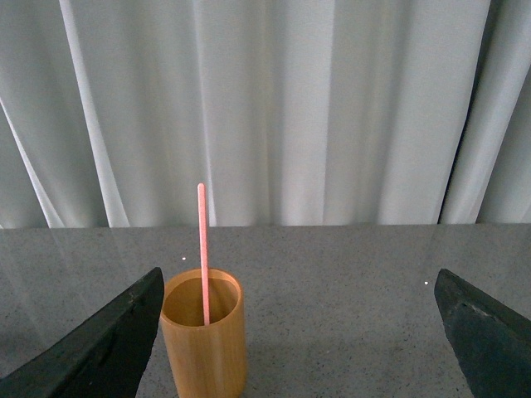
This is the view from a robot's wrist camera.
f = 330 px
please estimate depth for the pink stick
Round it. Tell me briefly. Approximately 0.33 meters.
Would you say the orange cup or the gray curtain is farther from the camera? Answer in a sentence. I'd go with the gray curtain.
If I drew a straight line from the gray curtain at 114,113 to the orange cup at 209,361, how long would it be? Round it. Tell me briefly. Best guess: 0.41 meters.
